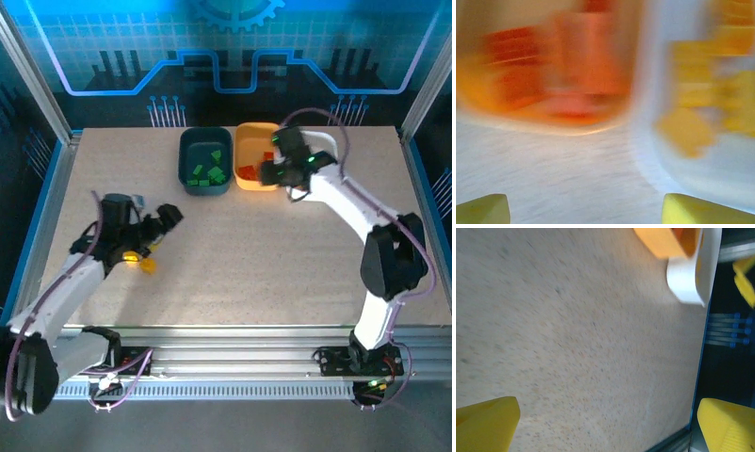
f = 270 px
Question: how far apart the point at (497, 125) and the white bin near (669, 167)
Round it. Don't use digits.
Answer: sixteen centimetres

Question: Estimate depth: the white bin near (669, 167). Round it. Don't use digits.
Answer: twenty-four centimetres

Question: how far is it the point at (586, 99) to the orange bin near (463, 98)
Round it. Don't use digits.
Answer: ten centimetres

Question: Can you tell me which is farther away, the point at (643, 190) or the orange bin near (463, 98)?
Answer: the point at (643, 190)

Question: Tell me the distance from the viewpoint to the point at (708, 104). Round it. Don't use digits.
Answer: twenty-two centimetres

Question: So how far away from us is the point at (717, 111) in this picture? Round it. Don't use digits.
Answer: twenty-four centimetres

